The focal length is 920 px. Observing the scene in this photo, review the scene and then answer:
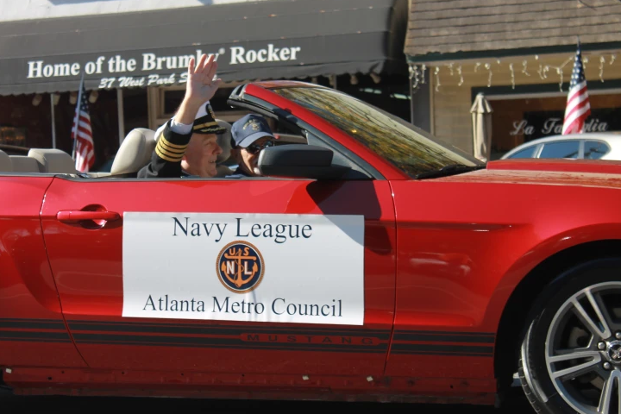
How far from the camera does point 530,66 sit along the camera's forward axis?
1330 cm

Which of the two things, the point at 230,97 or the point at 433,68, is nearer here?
the point at 230,97

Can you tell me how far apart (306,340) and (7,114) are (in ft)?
44.3

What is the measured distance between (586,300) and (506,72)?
34.6ft

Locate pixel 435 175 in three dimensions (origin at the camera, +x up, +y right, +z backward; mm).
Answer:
(129, 514, -3781)

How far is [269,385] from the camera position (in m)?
3.67

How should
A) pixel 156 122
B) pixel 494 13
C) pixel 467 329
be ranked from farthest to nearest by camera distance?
1. pixel 156 122
2. pixel 494 13
3. pixel 467 329

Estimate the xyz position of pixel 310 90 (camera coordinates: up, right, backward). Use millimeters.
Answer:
(541, -2, -4269)

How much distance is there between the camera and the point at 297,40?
1292 cm

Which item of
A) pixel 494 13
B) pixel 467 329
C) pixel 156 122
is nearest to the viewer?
pixel 467 329

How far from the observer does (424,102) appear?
13839 mm

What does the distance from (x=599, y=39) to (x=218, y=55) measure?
17.1 ft

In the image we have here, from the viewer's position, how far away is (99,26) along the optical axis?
14.2 m

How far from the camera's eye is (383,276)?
3.50m

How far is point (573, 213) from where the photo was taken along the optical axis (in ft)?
11.1

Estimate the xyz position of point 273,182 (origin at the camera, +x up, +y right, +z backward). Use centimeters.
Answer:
(10, -15, -368)

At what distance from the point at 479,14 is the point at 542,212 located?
9594 millimetres

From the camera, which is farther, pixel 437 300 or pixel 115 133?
pixel 115 133

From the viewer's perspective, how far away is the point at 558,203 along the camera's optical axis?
341 cm

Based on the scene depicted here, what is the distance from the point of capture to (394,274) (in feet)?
11.4

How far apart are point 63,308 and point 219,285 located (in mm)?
679

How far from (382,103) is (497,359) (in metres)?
10.8

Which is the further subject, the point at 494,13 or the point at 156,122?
the point at 156,122
